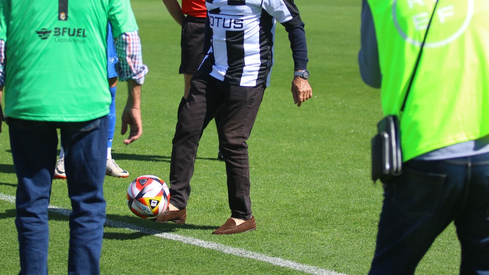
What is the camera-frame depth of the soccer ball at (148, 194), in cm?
910.2
